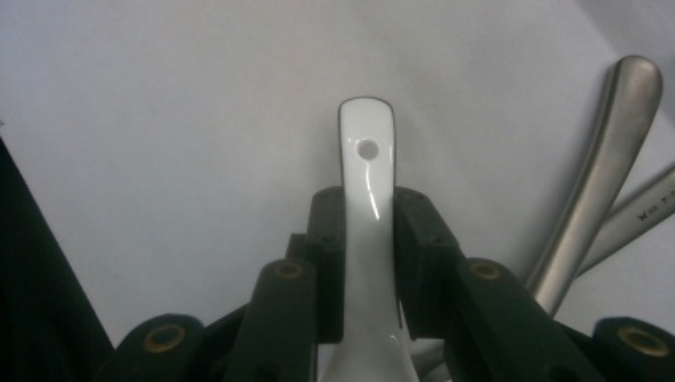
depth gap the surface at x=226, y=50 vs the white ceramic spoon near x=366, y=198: 4 centimeters.
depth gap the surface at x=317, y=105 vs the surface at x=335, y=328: 6 centimeters.
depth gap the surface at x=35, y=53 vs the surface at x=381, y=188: 4 centimeters.
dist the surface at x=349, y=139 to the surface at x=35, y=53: 13 centimeters.
